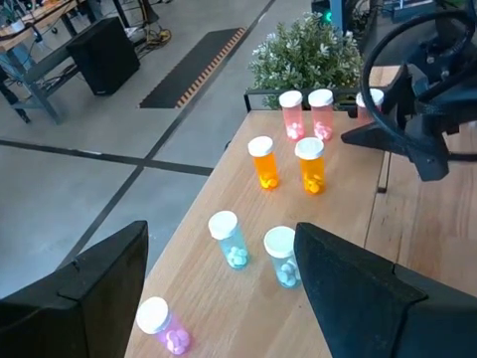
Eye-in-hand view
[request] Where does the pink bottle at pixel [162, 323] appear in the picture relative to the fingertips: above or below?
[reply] below
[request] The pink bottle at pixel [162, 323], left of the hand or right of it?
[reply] left
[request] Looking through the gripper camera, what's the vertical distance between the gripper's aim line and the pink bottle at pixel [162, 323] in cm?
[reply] down by 12.6 centimetres
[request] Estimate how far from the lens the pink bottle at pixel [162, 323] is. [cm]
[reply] 24.0 centimetres
